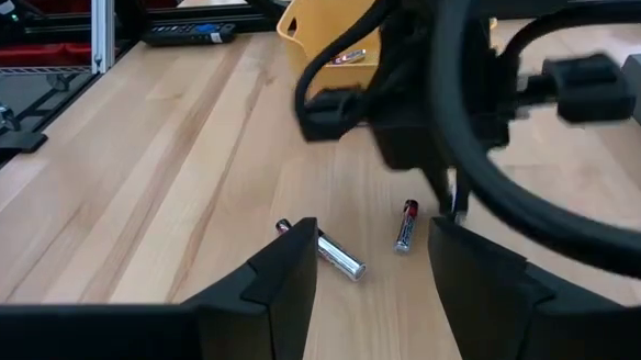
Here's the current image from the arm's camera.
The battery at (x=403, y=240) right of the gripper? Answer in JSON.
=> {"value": true}
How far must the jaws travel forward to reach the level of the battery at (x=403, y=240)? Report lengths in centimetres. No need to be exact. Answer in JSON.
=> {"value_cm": 11}
